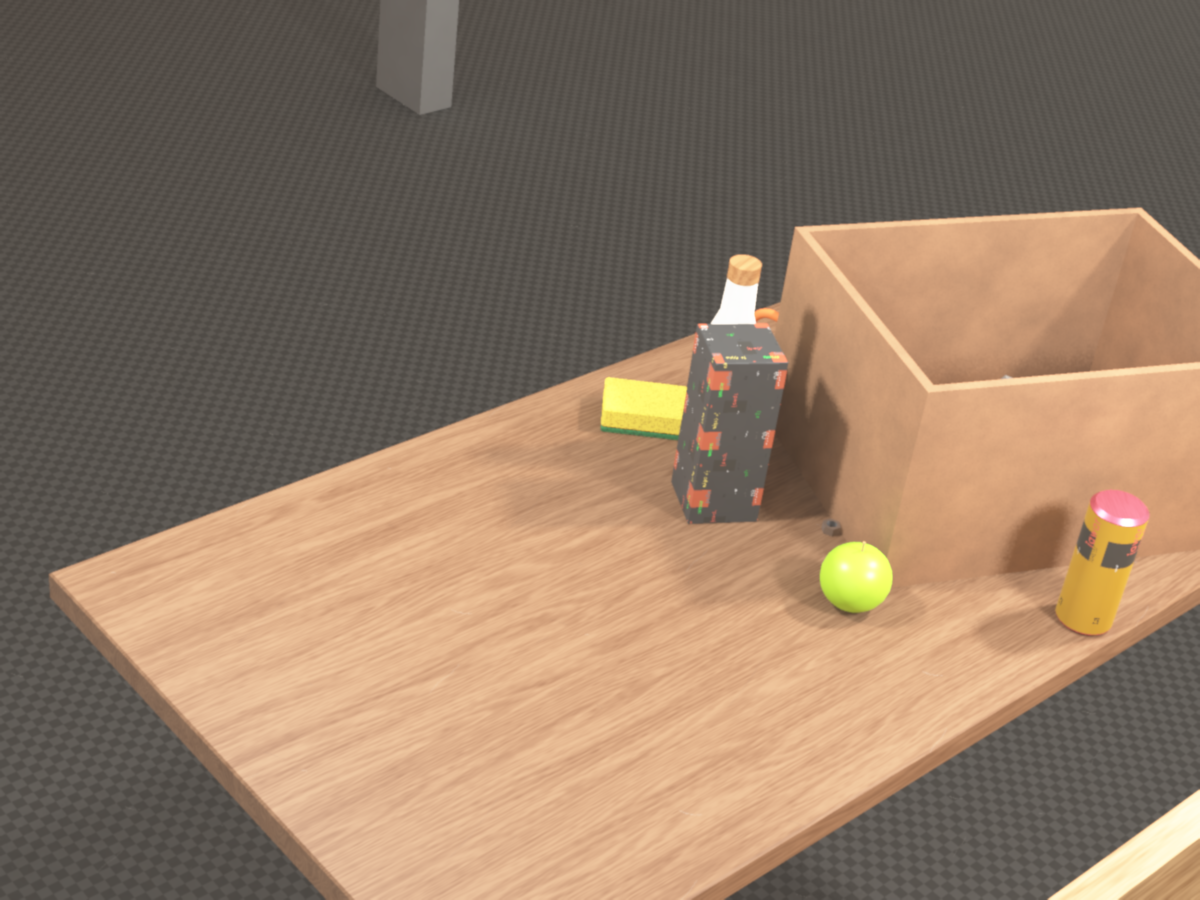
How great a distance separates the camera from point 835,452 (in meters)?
1.848

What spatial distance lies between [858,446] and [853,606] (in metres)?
0.163

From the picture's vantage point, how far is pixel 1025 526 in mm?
1798

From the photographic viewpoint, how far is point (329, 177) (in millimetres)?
4240

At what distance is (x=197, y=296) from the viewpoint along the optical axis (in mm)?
3762

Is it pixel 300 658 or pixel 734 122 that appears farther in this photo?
pixel 734 122

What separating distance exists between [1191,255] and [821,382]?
0.412 metres

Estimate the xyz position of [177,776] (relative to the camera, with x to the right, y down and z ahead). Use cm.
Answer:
(-59.6, 46.0, 269.3)

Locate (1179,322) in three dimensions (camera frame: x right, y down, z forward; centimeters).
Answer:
(59.3, -13.0, 195.4)

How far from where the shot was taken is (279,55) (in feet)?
15.571

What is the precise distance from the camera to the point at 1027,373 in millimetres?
2089

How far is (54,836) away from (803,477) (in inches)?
49.12

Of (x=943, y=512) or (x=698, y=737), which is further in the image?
(x=943, y=512)

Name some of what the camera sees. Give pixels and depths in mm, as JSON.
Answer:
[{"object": "box", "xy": [728, 422], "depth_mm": 1772}, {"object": "sponge", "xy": [642, 408], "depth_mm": 1940}]

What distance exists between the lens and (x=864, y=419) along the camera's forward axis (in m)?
1.782

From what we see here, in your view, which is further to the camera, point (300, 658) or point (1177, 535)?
point (1177, 535)

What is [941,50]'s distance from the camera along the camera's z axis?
5271 mm

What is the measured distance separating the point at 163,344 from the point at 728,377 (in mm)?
2092
